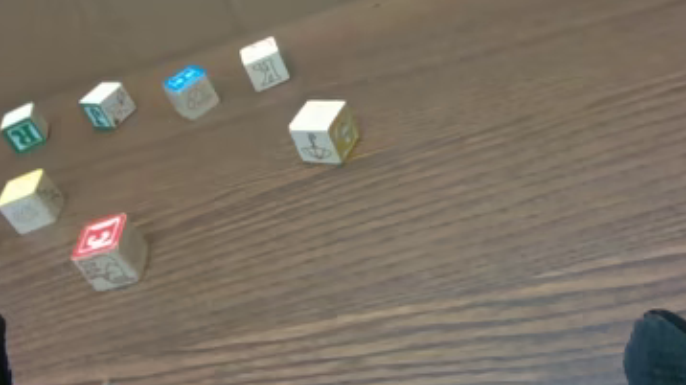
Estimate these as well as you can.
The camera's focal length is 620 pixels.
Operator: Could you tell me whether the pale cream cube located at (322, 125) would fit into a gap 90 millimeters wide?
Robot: Yes.
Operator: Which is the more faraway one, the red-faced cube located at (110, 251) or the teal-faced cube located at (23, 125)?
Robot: The teal-faced cube.
